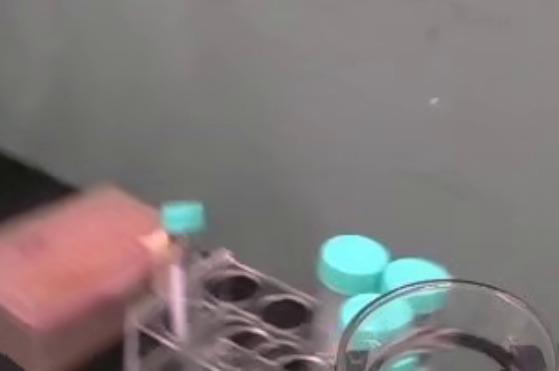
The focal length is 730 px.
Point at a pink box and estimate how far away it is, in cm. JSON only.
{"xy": [46, 281], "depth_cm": 40.8}
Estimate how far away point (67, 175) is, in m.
1.072
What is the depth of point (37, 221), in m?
0.440
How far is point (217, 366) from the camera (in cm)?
36.9
